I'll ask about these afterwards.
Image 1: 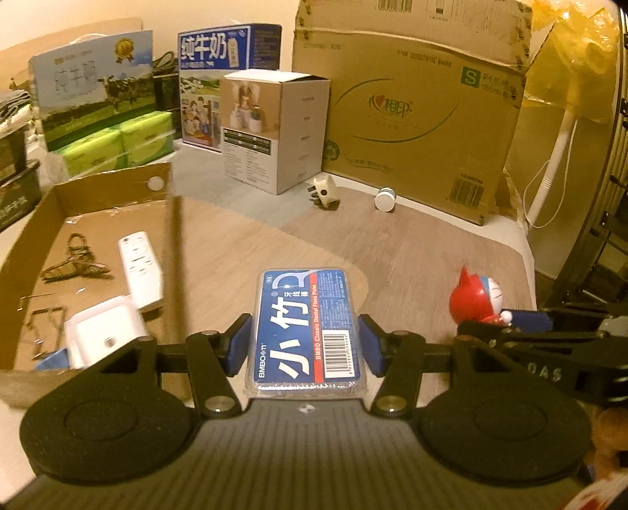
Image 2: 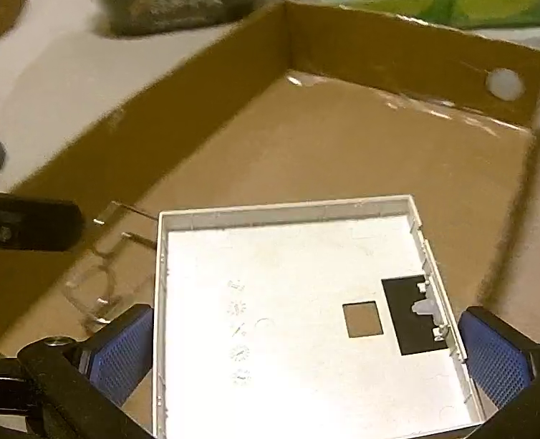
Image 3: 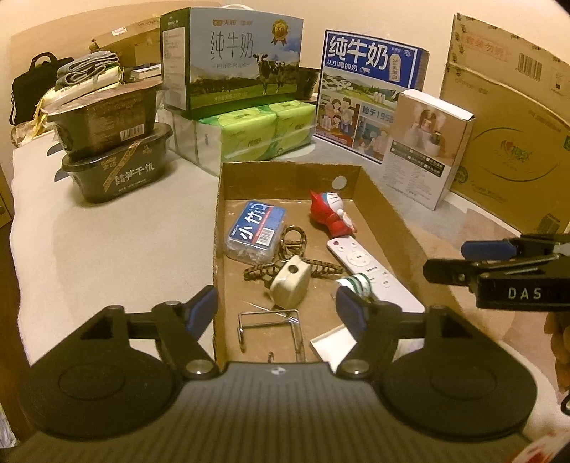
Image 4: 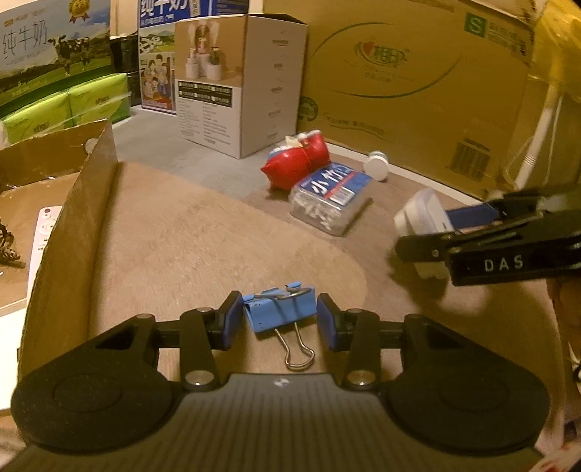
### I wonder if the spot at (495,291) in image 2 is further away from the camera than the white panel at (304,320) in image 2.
Yes.

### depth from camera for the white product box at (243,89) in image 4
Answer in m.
0.274

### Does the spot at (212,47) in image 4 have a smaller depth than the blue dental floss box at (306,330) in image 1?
No.

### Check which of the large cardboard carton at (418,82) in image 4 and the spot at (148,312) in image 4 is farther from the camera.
large cardboard carton at (418,82) in image 4

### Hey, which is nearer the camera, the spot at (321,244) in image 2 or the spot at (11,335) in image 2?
spot at (321,244) in image 2

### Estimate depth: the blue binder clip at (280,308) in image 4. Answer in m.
0.146

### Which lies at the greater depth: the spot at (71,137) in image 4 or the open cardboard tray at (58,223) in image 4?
spot at (71,137) in image 4

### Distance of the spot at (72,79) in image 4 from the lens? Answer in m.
0.325

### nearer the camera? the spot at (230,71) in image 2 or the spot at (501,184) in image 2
spot at (501,184) in image 2

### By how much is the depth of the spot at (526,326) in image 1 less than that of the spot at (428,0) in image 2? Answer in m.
0.286

